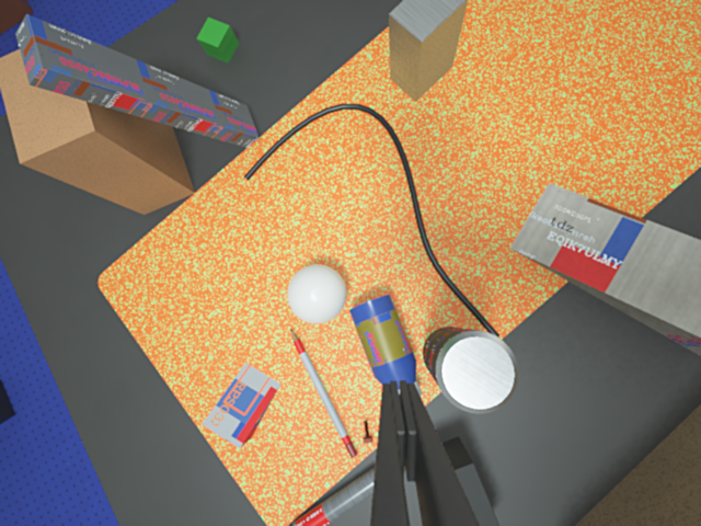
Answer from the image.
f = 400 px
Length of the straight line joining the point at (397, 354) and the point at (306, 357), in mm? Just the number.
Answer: 97
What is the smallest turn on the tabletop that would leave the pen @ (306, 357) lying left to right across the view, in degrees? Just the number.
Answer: 61
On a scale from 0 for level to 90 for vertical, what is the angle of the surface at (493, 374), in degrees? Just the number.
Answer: 0
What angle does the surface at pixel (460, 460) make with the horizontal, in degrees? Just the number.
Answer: 90
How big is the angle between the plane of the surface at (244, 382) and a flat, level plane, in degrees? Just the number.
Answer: 27
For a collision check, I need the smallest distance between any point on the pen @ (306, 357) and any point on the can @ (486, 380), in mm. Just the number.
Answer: 98
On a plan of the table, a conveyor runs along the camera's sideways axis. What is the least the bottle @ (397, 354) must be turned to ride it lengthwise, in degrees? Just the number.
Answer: 69
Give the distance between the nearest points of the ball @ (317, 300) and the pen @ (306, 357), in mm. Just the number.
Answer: 24
